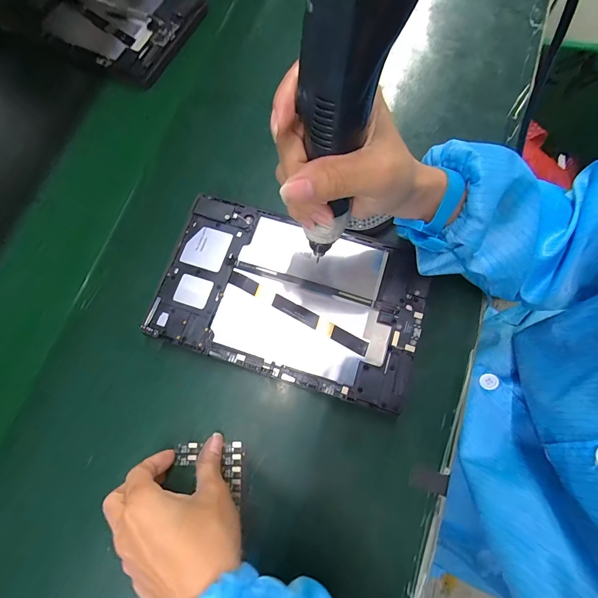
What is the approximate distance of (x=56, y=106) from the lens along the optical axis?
732 millimetres

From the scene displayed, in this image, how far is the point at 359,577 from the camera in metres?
0.27

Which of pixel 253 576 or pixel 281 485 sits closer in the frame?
pixel 253 576

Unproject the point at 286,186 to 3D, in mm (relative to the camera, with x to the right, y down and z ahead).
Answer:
(-7, -60, 181)

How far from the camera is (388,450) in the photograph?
0.983ft

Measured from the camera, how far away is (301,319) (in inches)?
12.20

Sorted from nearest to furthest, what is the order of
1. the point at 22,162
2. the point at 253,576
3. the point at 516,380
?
the point at 253,576
the point at 516,380
the point at 22,162

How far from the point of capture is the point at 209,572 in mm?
202

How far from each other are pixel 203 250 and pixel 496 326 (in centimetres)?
38.3

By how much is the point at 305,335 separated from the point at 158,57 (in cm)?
38.5

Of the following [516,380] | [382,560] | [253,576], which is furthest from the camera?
[516,380]

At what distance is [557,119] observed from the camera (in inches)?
25.92

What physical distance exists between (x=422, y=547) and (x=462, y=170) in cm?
30.7

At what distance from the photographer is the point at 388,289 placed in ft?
1.03

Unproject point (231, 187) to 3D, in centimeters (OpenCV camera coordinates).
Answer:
(-7.4, -12.2, 36.9)

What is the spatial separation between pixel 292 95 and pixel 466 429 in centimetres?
35.1

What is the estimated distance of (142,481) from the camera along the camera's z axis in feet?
0.80

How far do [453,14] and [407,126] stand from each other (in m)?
0.17

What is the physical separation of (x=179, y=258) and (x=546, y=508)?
14.83 inches

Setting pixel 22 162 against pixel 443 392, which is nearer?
pixel 443 392

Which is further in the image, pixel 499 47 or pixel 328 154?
pixel 499 47

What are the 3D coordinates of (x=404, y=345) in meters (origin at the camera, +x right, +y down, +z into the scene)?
(0.094, 0.041, 0.299)

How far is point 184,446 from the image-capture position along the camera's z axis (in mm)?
304
